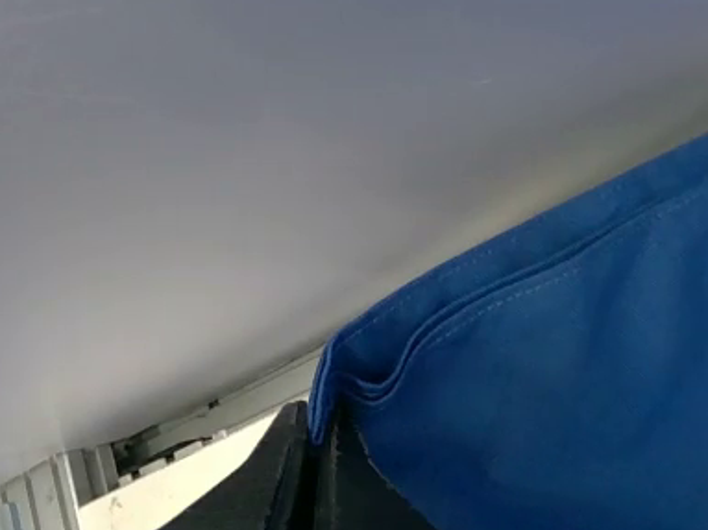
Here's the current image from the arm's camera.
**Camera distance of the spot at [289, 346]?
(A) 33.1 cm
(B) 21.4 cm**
(A)

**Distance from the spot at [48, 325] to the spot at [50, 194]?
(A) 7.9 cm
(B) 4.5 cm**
(A)

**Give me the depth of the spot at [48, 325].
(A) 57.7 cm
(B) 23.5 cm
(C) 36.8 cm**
(B)

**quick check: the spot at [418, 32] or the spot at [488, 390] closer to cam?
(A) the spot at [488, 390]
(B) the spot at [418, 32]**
(B)

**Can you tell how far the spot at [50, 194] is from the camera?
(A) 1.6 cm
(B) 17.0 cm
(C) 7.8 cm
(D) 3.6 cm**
(B)

